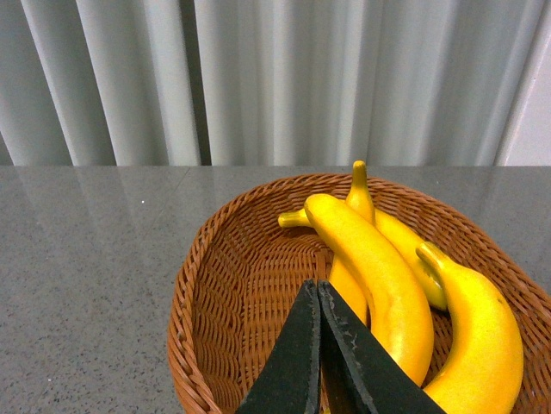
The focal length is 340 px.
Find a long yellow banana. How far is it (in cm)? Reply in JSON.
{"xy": [397, 299], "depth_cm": 22.4}
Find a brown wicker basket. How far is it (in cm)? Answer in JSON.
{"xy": [245, 267], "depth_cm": 34.3}
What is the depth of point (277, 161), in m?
0.630
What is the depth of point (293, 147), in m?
0.619
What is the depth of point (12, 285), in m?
0.343
